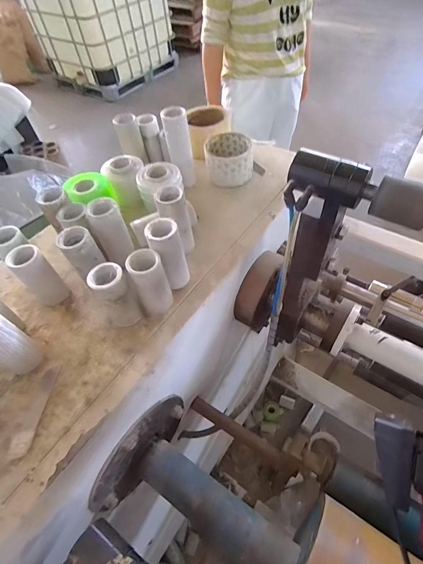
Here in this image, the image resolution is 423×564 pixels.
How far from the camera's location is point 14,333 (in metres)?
0.361

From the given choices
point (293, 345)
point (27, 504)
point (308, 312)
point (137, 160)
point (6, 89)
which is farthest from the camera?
point (6, 89)

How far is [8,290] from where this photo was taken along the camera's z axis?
1.570ft

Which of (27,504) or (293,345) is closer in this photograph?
(27,504)

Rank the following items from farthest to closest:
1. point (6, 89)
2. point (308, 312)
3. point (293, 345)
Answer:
1. point (6, 89)
2. point (293, 345)
3. point (308, 312)

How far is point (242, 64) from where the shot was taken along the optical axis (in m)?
1.301

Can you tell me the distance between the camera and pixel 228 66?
1.341m

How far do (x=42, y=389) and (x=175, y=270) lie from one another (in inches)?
8.45

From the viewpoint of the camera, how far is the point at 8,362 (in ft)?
1.224

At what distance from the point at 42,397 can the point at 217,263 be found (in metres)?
0.283

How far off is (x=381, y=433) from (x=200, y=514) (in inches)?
10.92

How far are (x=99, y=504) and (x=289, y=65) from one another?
1565 millimetres

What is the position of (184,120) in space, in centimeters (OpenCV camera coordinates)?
(-4.2, -25.7, 51.5)

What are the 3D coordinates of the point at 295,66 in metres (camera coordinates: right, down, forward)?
(0.356, -0.900, 1.333)

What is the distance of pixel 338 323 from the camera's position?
1.562ft

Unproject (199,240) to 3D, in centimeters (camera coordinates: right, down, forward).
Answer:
(-1.8, -6.5, 50.8)

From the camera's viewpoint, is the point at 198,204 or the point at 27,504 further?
the point at 198,204

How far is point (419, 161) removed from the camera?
2056mm

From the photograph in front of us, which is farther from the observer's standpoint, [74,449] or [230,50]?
[230,50]

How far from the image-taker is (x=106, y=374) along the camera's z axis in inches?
14.90

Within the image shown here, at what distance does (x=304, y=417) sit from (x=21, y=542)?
1190mm

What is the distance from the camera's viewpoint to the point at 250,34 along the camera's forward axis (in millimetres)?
1229

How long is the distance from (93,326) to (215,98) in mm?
1336
